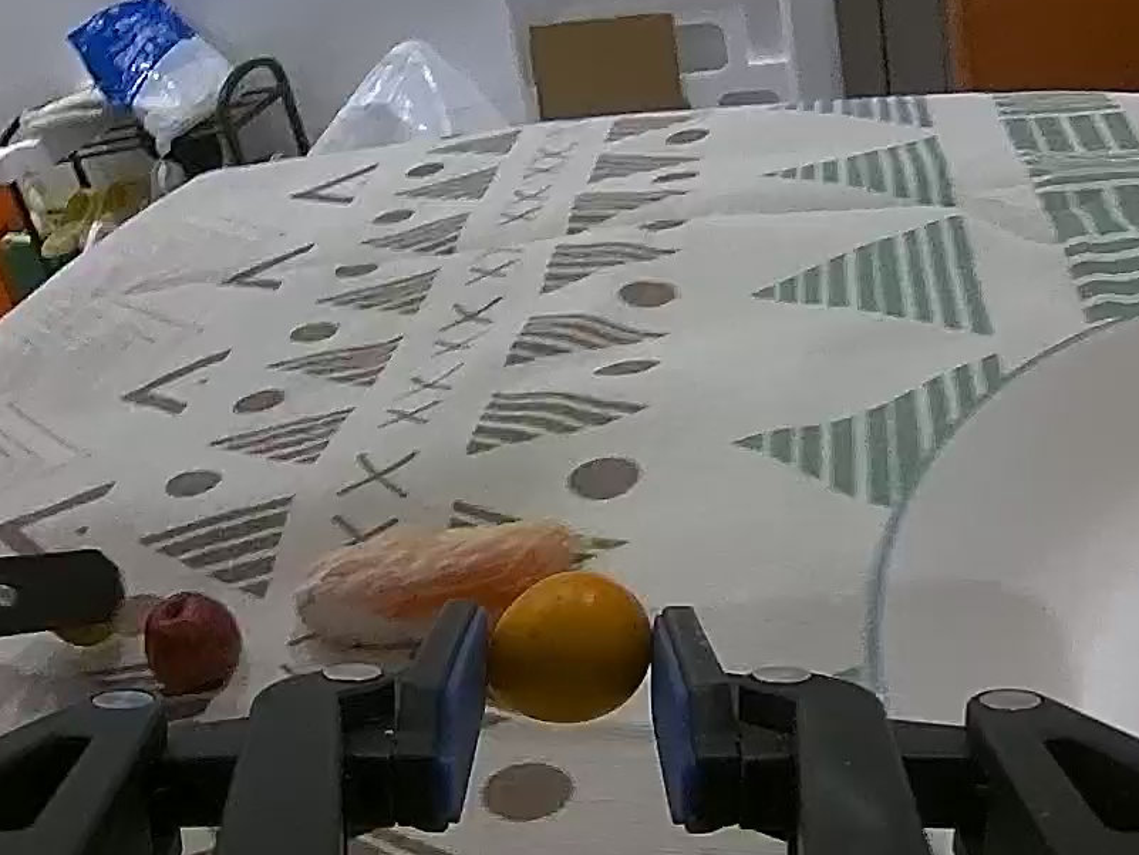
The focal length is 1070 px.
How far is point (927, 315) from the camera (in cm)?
30.3
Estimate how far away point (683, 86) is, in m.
1.651
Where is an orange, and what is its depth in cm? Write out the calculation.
Position in the image: (569, 648)
Endpoints: (570, 572), (570, 723)
Apparent size = 723 - 572 = 151 px
True size ~ 1.9 cm
Depth = focal length * true size / apparent size = 1070 * 1.9 / 151 = 13.5 cm
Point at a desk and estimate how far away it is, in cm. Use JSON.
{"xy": [690, 261], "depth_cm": 35.7}
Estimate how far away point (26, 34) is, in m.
1.959
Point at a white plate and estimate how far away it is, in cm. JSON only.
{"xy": [1116, 374], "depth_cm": 21.8}
